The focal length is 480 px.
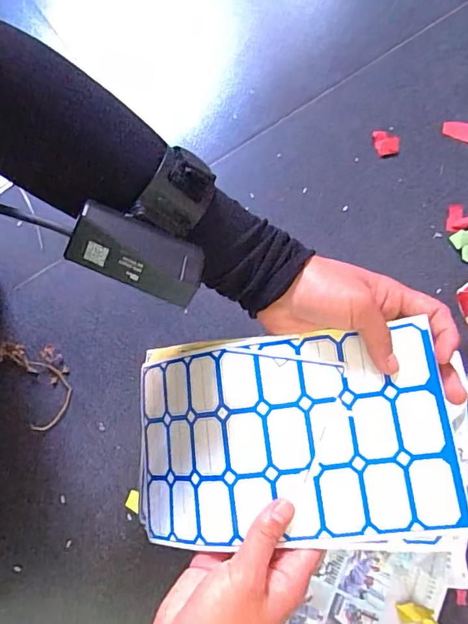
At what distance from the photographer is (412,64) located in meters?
0.566

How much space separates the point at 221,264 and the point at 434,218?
327 millimetres

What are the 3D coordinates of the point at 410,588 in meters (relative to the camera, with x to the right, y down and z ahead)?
(0.158, 0.248, 0.433)

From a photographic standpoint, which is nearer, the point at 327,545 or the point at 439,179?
the point at 327,545

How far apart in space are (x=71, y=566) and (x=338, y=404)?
0.312 meters

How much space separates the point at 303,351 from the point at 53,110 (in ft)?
0.674

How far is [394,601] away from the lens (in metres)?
0.432

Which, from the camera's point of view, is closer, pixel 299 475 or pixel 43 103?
pixel 43 103

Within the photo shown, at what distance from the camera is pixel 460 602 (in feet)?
1.433

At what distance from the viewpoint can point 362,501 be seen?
304 millimetres

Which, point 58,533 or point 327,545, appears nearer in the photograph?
point 327,545

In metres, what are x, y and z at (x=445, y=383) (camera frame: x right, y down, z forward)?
(0.131, 0.044, 0.297)

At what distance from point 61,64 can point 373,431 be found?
0.279 meters

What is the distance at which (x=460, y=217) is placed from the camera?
517 mm

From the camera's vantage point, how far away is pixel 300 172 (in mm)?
541

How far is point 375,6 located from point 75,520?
2.211 ft

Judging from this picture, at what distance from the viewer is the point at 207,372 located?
339mm

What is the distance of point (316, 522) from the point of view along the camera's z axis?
0.305 m

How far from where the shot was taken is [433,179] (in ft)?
1.747

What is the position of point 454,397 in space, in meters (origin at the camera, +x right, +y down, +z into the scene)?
(0.136, 0.053, 0.296)

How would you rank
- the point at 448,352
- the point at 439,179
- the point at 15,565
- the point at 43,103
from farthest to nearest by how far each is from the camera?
the point at 439,179
the point at 15,565
the point at 448,352
the point at 43,103

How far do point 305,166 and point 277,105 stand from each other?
84mm

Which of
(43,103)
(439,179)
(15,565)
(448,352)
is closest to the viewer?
(43,103)
